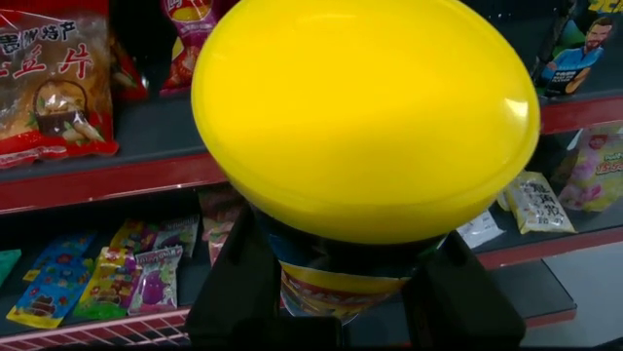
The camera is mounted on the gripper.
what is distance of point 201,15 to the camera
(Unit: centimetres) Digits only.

47.1

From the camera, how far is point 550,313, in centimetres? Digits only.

104.9

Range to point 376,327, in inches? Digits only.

39.9

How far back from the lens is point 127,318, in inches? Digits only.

26.1

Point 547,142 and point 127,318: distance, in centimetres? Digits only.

113.6

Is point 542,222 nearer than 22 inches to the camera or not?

no

